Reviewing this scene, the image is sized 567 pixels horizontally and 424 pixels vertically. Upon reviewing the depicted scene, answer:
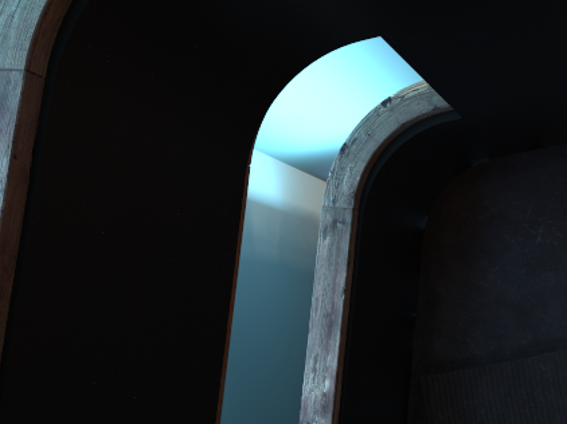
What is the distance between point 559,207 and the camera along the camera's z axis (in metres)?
7.71

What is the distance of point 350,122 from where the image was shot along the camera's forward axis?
8392mm

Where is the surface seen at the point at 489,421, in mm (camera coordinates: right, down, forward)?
(1330, 1340, 7686)

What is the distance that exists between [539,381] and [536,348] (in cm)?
21

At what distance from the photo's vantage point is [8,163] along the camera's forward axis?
3.34m

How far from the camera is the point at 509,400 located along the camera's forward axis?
7.66m

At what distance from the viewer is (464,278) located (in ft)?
25.8

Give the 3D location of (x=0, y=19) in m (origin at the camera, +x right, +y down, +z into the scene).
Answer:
(-0.80, -0.55, 3.41)

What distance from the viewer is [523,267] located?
7742 millimetres

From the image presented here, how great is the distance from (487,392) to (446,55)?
3.20 meters

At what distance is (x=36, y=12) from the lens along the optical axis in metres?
3.37

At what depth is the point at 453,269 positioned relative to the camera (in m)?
7.90

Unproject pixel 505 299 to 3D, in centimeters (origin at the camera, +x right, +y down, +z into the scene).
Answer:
(146, 57, 776)

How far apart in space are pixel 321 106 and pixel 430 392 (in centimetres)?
200

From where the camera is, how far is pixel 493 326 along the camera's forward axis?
777 cm
